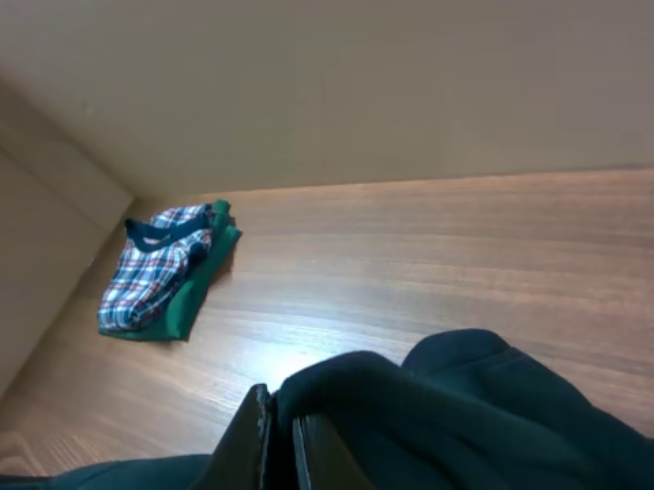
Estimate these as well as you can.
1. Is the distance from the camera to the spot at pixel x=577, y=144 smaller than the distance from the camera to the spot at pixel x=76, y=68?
Yes.
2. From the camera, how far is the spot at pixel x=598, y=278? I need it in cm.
The distance between the camera and the spot at pixel x=598, y=278 comes out to 45.3 cm.
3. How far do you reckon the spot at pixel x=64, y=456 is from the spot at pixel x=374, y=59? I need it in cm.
In the real scene, the spot at pixel x=64, y=456 and the spot at pixel x=374, y=59 are separated by 72.5 cm, point to point.
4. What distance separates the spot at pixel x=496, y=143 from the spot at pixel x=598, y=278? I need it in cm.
A straight line from the spot at pixel x=496, y=143 to the spot at pixel x=598, y=278 would be 18.9 cm long.
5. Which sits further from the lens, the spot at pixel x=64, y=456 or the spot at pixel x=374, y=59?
Between the spot at pixel x=374, y=59 and the spot at pixel x=64, y=456, the greater distance from the camera belongs to the spot at pixel x=64, y=456.
